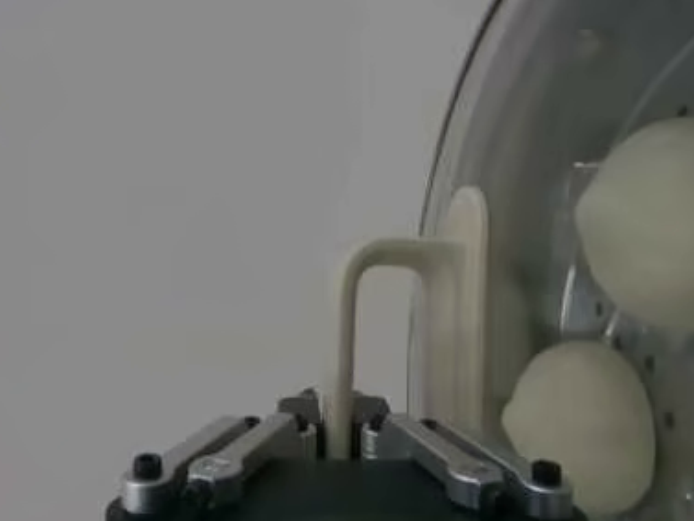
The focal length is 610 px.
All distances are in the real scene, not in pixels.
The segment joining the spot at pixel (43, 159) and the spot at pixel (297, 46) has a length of 23.7 centimeters.
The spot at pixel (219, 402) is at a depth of 52.0 centimeters.
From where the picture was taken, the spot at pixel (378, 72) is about 53.6 centimeters away.
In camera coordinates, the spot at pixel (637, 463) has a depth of 22.8 centimeters.
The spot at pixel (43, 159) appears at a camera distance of 49.1 centimeters.
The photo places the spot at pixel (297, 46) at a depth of 52.6 centimeters.
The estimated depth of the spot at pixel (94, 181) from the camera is 49.9 centimeters.
